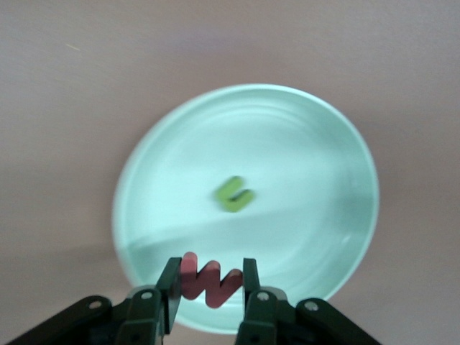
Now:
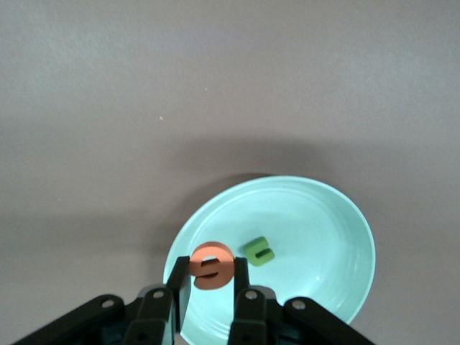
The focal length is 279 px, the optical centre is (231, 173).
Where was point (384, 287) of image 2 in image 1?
[396, 217]
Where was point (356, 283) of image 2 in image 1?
[361, 214]
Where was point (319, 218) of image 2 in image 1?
[301, 142]
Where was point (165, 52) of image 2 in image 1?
out of view
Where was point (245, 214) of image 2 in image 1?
[208, 150]
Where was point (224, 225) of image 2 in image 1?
[185, 167]
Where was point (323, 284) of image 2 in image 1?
[321, 223]
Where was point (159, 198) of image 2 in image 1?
[99, 148]
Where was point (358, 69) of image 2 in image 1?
out of view
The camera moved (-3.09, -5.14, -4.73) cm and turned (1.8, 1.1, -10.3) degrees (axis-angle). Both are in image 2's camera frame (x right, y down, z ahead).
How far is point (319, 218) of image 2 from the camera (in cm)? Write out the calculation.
In image 1: (301, 142)
Lens distortion: small
With the camera's turn undone = (301, 142) rotated by (-1.8, -1.1, 10.3) degrees = (299, 163)
Parallax in y = 163 − 218 = -55 px
Pixels from centre = 163 − 173 = -10 px
Depth = (focal length × move down − pixels from centre × move ahead) / parallax = (279 × (-5.14) − (-10) × (-4.73)) / (-55) = (-1434.06 − 47.3) / (-55) = -1481.36 / (-55) = 26.9 cm
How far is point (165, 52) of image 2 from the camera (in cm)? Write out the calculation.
In image 1: out of view, so can't triangulate
Estimated depth ≈ 21.8 cm
